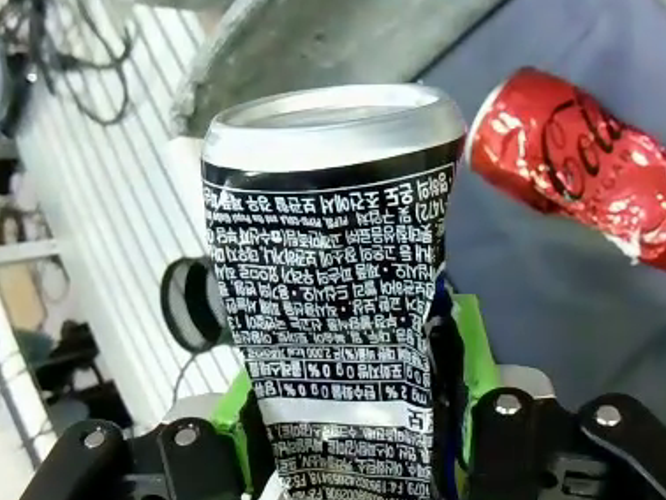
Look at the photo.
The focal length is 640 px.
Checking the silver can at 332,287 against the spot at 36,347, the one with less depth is the silver can at 332,287.
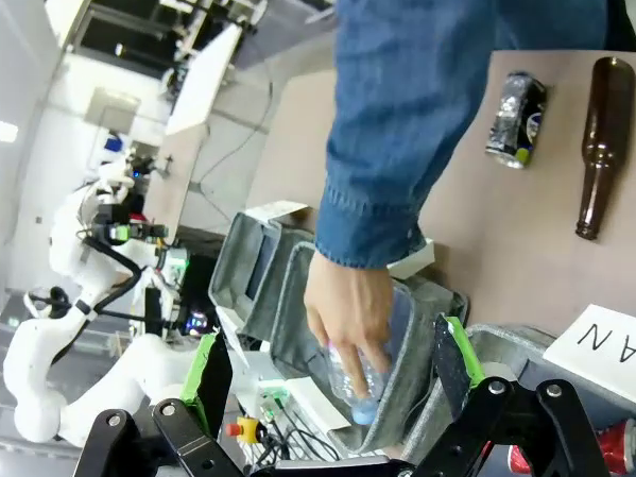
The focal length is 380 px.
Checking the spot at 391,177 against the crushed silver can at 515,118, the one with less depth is the spot at 391,177.
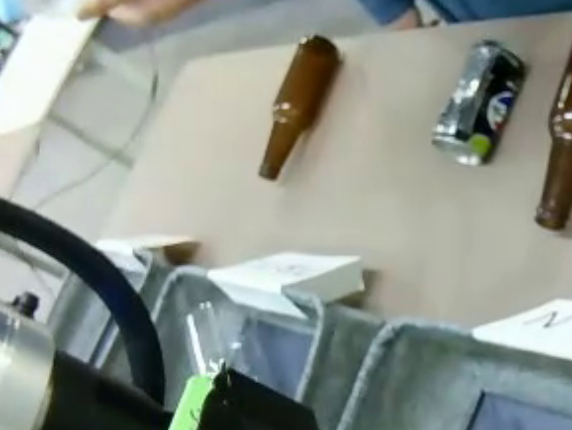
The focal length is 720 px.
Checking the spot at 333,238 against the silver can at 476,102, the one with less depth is the silver can at 476,102.
